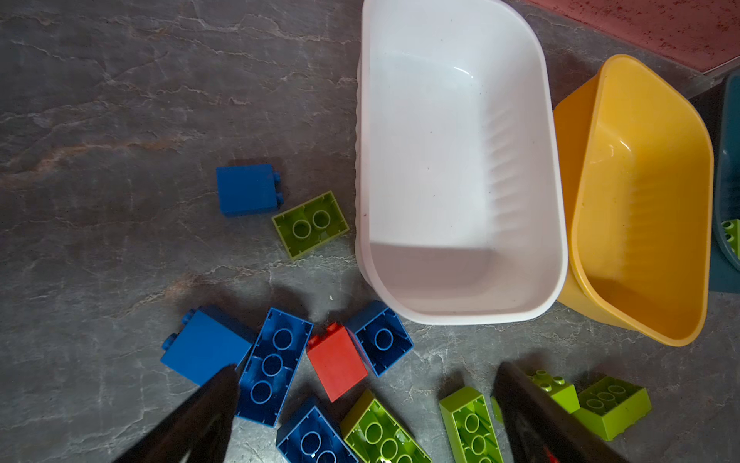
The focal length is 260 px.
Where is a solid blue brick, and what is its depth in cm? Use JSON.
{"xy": [273, 360], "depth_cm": 17.7}
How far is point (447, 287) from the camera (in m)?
0.234
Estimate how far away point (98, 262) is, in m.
0.173
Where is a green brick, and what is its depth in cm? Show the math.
Pixel: (312, 224)
Edges: (281, 239), (341, 211)
Span in the image = sqrt((341 - 281)^2 + (239 - 211)^2) = 66 px
Real span: about 4.8 cm
Depth = focal length * real span / span in the image = 260 * 4.8 / 66 = 18.9 cm
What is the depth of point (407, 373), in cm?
21.9
